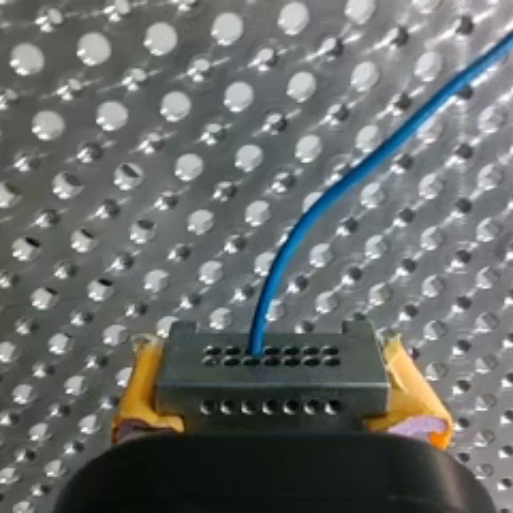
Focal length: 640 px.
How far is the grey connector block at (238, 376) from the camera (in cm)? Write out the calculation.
Real span ≈ 4.0 cm
Edge pixels: (156, 378), (385, 375)
Span in the image = √((385 − 156)² + (378 − 375)²) = 229 px
Distance from the camera = focal length × real span / span in the image = 640 × 4.0 / 229 = 11.2 cm
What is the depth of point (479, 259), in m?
0.23
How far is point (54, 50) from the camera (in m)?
0.19
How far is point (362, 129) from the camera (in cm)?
20.9
